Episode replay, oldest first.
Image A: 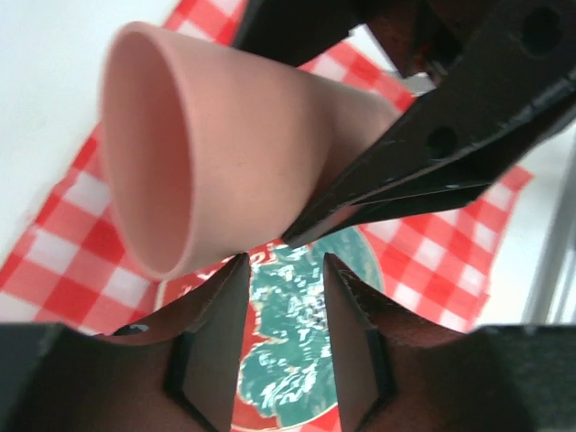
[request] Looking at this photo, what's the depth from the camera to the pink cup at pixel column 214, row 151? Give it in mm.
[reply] 96 mm
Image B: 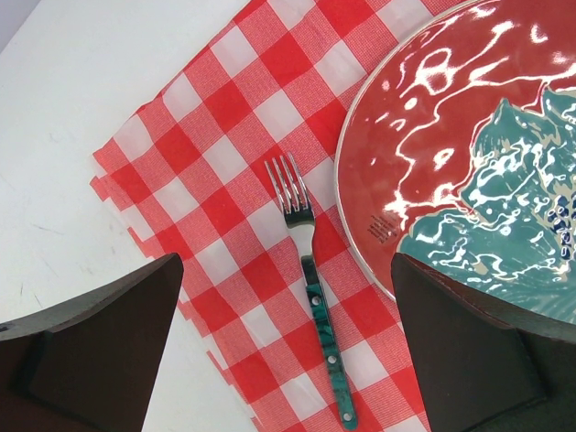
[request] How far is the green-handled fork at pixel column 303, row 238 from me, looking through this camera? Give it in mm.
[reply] 276 mm
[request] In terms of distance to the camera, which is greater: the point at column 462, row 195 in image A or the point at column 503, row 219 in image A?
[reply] The point at column 503, row 219 in image A
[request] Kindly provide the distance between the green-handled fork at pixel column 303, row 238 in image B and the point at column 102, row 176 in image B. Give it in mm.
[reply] 180 mm
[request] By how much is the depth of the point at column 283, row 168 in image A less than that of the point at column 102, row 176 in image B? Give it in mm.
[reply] 190 mm
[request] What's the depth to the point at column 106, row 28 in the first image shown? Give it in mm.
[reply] 323 mm
